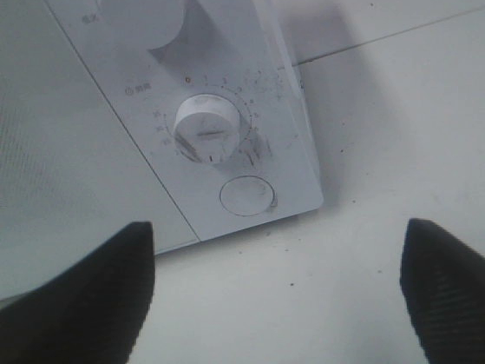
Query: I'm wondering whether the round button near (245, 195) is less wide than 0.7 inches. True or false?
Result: false
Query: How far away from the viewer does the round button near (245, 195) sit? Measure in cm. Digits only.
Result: 27.9
